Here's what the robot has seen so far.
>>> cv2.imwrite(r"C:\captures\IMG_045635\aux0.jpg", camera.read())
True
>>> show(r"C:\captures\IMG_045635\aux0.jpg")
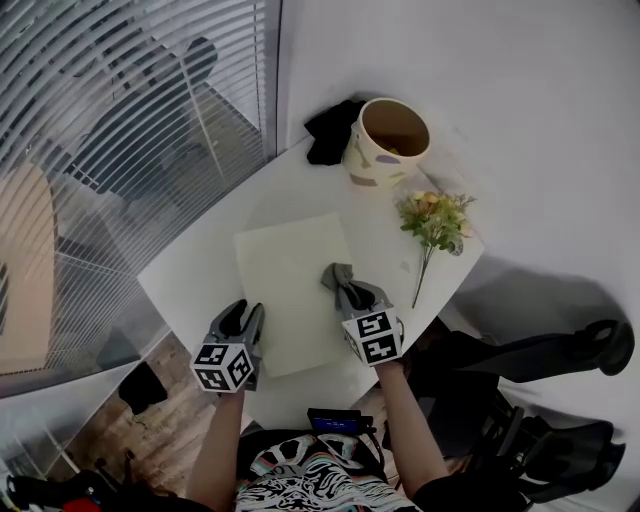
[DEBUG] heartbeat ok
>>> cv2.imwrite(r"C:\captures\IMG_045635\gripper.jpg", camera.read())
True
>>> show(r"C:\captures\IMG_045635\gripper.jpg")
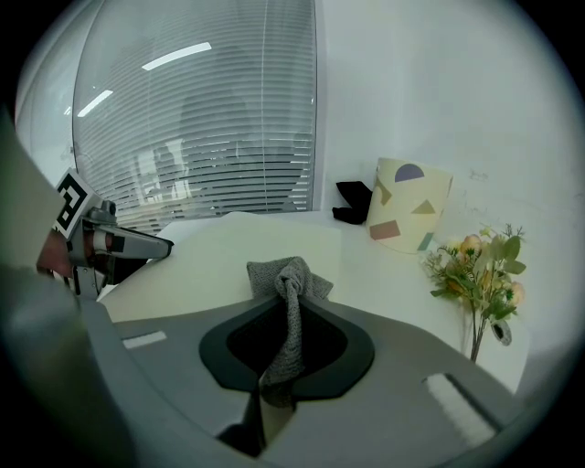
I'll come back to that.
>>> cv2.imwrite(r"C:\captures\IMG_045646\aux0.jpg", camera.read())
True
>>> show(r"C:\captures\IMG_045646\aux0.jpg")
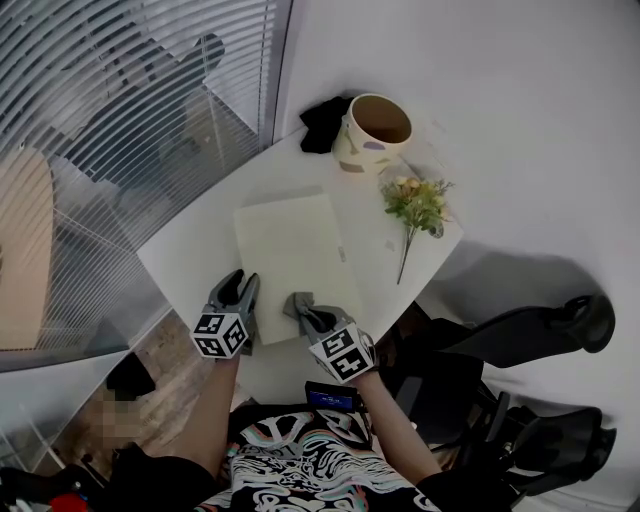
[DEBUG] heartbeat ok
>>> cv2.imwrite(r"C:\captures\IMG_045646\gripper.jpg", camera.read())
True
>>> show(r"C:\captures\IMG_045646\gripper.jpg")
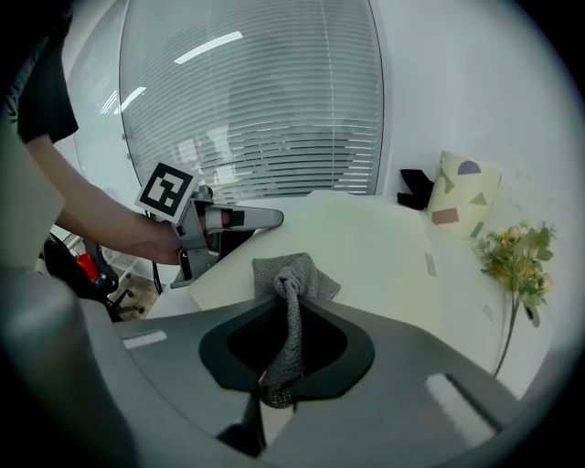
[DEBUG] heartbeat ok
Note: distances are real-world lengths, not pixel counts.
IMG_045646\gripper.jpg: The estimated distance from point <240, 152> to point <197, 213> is 38.8 cm.
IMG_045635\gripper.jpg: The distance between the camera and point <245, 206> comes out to 45.4 cm.
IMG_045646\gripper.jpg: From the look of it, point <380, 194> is 43.1 cm from the camera.
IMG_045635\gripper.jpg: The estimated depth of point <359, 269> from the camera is 22.0 cm.
